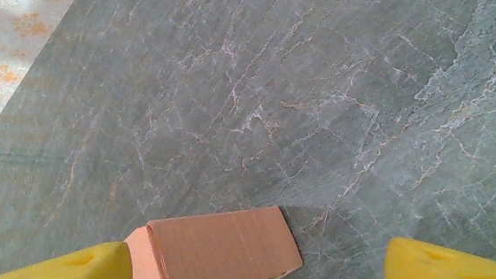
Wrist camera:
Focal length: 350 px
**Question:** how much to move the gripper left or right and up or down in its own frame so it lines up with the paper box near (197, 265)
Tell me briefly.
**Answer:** It's 2.8 centimeters left and 5.7 centimeters down.

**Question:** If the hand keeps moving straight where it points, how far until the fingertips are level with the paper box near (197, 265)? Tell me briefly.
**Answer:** 4.8 centimeters in the pointing direction.

